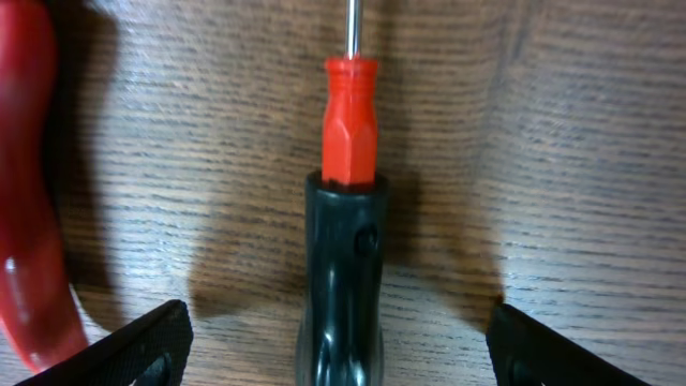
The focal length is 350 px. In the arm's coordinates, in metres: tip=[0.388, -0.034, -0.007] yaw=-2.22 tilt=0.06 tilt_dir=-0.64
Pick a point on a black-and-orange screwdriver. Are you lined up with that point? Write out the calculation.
Black-and-orange screwdriver: pixel (339, 355)
Going straight down, the gripper lands at: (339, 319)
Gap right in the image ≈ 0.000 m
Gap up in the image ≈ 0.004 m
Image right, in the arm's axes = (cos(yaw), sin(yaw)) = (cos(-2.22), sin(-2.22)) = (-0.605, -0.797)
Image up, in the arm's axes = (-sin(yaw), cos(yaw)) = (0.797, -0.605)
Move = gap right × image right + gap up × image up = 0.000 × (-0.605, -0.797) + 0.004 × (0.797, -0.605) = (0.003, -0.002) m
Target = tip + move = (0.388, -0.034) + (0.003, -0.002) = (0.391, -0.036) m
Distance to move = √(0.003² + (-0.002)²) = 0.004 m
Lined up (within 0.02 m)? 0.004 < 0.02, so yes
